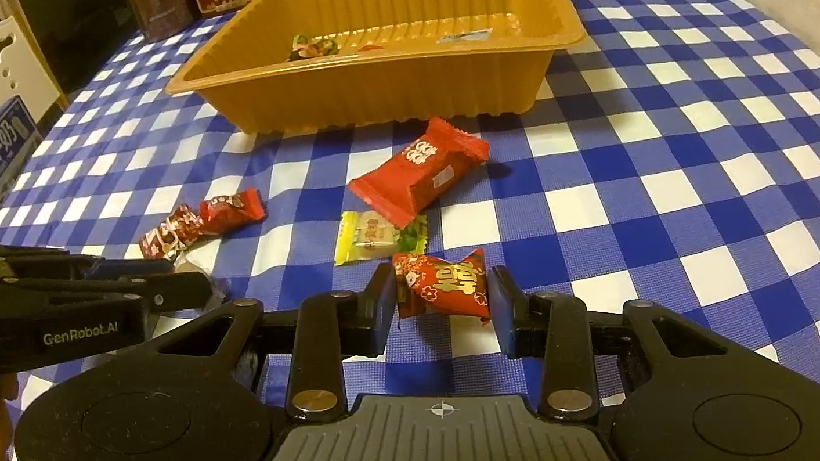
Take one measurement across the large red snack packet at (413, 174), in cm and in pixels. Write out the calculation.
Actual size ≈ 6.3 cm
Opposite edges: (373, 207), (465, 133)
Size in pixels = √((465 − 373)² + (207 − 133)²) = 118 px
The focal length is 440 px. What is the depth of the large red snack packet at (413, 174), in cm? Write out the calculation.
Distance from the camera = focal length × actual size ÷ size in pixels = 440 × 6.3 ÷ 118 = 23.5 cm
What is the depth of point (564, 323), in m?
0.08
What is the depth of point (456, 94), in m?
0.26
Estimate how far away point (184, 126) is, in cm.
34.4
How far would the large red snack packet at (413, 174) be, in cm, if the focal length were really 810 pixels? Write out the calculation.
Distance from the camera = focal length × actual size ÷ size in pixels = 810 × 6.3 ÷ 118 = 43.2 cm
